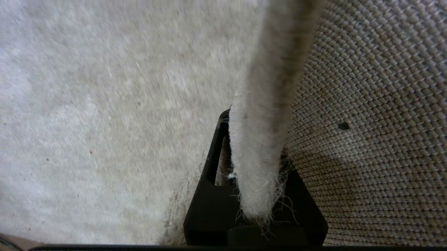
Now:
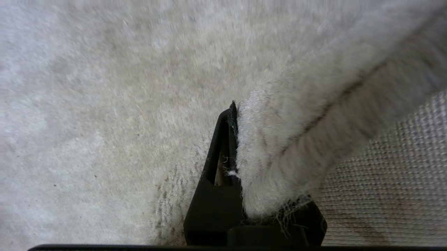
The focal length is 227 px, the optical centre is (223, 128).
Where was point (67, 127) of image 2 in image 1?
[53, 90]
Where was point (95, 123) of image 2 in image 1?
[85, 87]
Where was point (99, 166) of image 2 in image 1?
[94, 140]
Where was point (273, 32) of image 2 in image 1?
out of view
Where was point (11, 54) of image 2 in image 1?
out of view
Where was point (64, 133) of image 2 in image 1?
[51, 98]
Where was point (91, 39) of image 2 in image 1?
out of view
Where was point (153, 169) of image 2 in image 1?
[158, 148]
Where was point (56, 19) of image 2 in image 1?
out of view
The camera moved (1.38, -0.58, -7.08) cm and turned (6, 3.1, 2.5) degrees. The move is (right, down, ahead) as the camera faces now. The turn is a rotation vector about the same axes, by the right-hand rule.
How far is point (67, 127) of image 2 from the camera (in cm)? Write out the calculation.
In image 1: (53, 90)
Lens distortion: small
Without the rotation = (53, 90) rotated by (-6, -3.1, -2.5) degrees = (34, 121)
Disparity in x = 34 − 67 = -33 px
Pixels from centre = 34 − 223 = -189 px
Depth = (focal length × move right − pixels from centre × move ahead) / disparity = (227 × 1.38 − (-189) × (-7.08)) / (-33) = (313.26 − 1338.12) / (-33) = -1024.86 / (-33) = 31.1 cm
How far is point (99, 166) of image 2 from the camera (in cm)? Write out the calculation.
In image 1: (94, 140)
Lens distortion: small
Without the rotation = (94, 140) rotated by (-6, -3.1, -2.5) degrees = (77, 171)
Disparity in x = 77 − 99 = -22 px
Pixels from centre = 77 − 223 = -146 px
Depth = (focal length × move right − pixels from centre × move ahead) / disparity = (227 × 1.38 − (-146) × (-7.08)) / (-22) = (313.26 − 1033.68) / (-22) = -720.42 / (-22) = 32.7 cm
